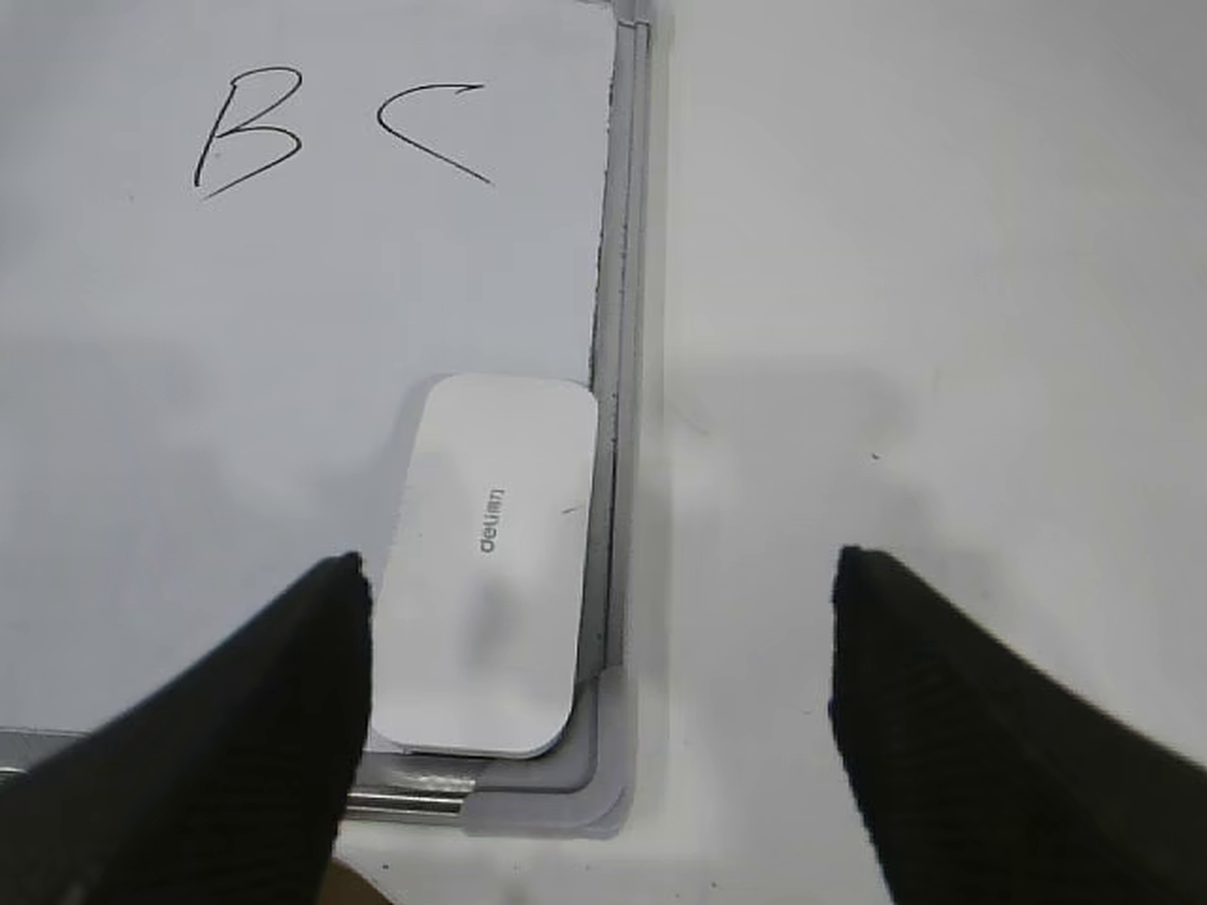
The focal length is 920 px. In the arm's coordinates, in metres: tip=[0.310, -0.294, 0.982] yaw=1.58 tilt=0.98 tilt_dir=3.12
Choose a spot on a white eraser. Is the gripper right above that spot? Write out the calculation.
White eraser: at (487, 559)
Spot straight below the gripper: (560, 820)
Error right in the image ≈ -0.024 m
Error up in the image ≈ 0.071 m
Image right, in the arm's axes = (cos(yaw), sin(yaw)) = (cos(1.58), sin(1.58)) = (-0.009, 1.000)
Image up, in the arm's axes = (-sin(yaw), cos(yaw)) = (-1.000, -0.009)
Move = error right × image right + error up × image up = -0.024 × (-0.009, 1.000) + 0.071 × (-1.000, -0.009) = (-0.071, -0.025) m
New position = tip + move = (0.310, -0.294) + (-0.071, -0.025) = (0.239, -0.319) m
Length of the move = √((-0.071)² + (-0.025)²) = 0.075 m
Lined up (within 0.02 m)? 0.075 ≥ 0.02, so no
